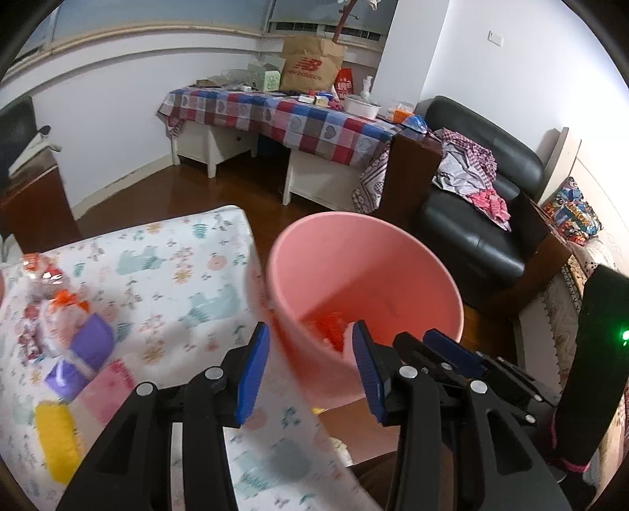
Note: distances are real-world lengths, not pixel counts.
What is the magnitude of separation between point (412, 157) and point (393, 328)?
0.651 metres

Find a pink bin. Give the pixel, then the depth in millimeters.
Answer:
[366, 275], 375 millimeters

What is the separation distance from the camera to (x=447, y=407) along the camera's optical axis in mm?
64

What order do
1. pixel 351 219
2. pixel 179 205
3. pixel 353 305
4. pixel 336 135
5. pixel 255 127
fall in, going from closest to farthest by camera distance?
pixel 351 219 < pixel 353 305 < pixel 336 135 < pixel 255 127 < pixel 179 205

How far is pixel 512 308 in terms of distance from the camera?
0.850 meters

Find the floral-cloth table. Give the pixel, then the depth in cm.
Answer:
[177, 275], 24.0 cm

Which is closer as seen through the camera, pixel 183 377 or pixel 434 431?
pixel 434 431

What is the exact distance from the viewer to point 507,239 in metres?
0.799

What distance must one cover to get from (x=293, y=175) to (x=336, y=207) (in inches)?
10.35

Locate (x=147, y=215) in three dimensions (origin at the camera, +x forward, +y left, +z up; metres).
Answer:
(0.991, 0.826, 0.259)

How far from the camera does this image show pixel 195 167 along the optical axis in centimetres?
136.4

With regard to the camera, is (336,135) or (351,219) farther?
(336,135)

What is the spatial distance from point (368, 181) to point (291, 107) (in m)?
0.449

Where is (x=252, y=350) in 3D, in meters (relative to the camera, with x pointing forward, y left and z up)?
(0.096, 0.025, -0.035)

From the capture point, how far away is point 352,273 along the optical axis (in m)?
0.378

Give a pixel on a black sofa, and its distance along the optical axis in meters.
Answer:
(468,229), 0.788 meters

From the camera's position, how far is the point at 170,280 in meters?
0.234

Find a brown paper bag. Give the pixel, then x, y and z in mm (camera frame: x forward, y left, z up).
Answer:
(311, 67), at (964, 8, 1058)

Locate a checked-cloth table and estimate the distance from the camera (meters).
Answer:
[283,118], 0.875 meters

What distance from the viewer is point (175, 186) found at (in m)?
1.191

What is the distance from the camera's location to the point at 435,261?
0.291m

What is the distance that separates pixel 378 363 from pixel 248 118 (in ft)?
3.839
